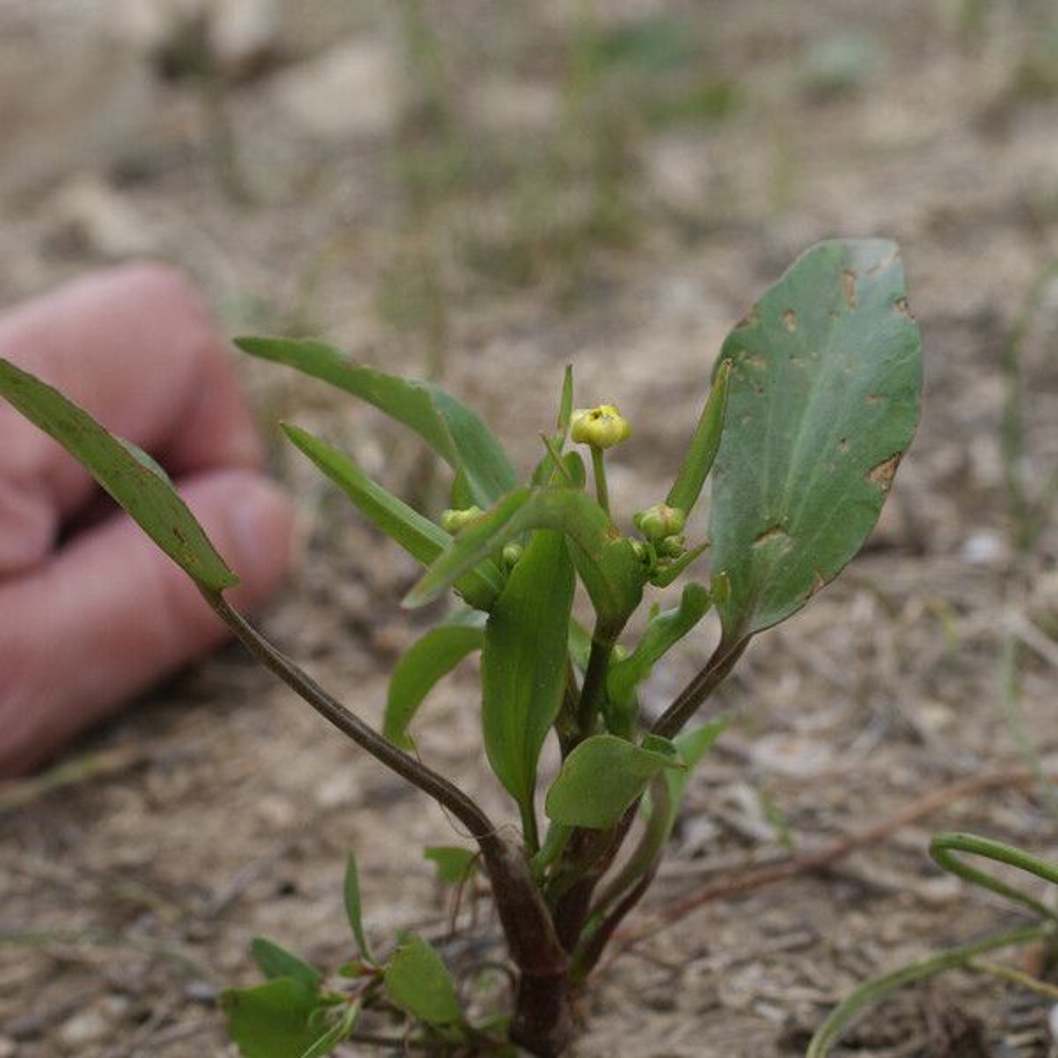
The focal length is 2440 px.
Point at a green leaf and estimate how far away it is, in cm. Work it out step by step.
Pixel: (810, 427)
Endpoints: (743, 639), (863, 240)
Size in pixels = sqrt((863 - 743)**2 + (639 - 240)**2) = 417 px
Physical size ~ 3.2 cm
Distance = focal length * physical size / size in pixels = 2440 * 3.2 / 417 = 18.7 cm
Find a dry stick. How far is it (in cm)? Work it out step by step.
Pixel: (820, 854)
Endpoints: (616, 938), (1028, 769)
Size in pixels = sqrt((1028 - 616)**2 + (938 - 769)**2) = 445 px
Physical size ~ 4.3 cm
Distance = focal length * physical size / size in pixels = 2440 * 4.3 / 445 = 23.6 cm
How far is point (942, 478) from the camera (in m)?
0.31
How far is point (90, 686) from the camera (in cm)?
27.1
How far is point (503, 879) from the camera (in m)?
0.19
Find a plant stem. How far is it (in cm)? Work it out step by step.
Pixel: (355, 725)
Endpoints: (203, 595), (496, 841)
Size in pixels = sqrt((496 - 203)**2 + (841 - 595)**2) = 383 px
Physical size ~ 2.8 cm
Distance = focal length * physical size / size in pixels = 2440 * 2.8 / 383 = 17.8 cm
